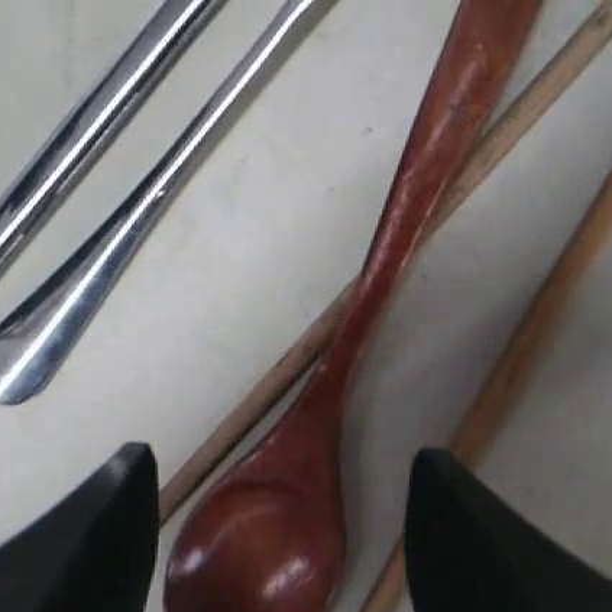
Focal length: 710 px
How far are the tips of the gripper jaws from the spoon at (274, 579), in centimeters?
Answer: 4.9 cm
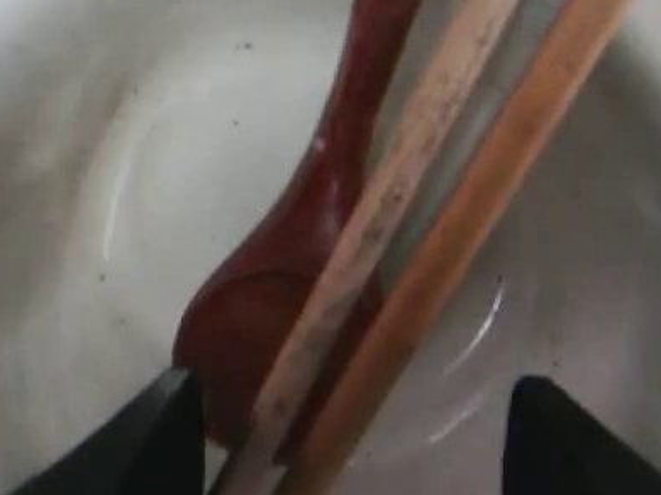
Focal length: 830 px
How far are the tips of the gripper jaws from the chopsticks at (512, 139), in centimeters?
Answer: 5.2 cm
